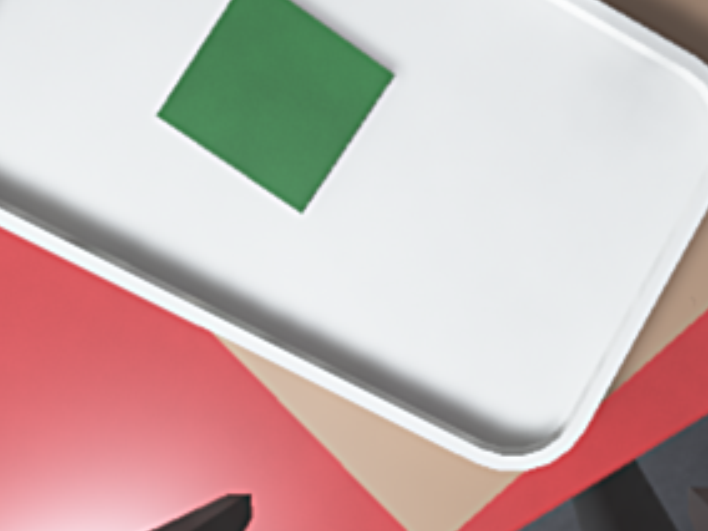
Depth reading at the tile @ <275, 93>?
Approx. 23.4 centimeters
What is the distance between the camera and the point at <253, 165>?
Approx. 23.8 centimeters
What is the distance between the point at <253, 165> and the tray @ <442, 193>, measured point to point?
Approx. 6.2 centimeters
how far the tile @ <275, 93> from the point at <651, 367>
Approx. 15.8 centimeters
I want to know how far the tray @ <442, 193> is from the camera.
Approx. 22.8 centimeters
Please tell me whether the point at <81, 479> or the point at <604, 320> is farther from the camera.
The point at <81, 479>
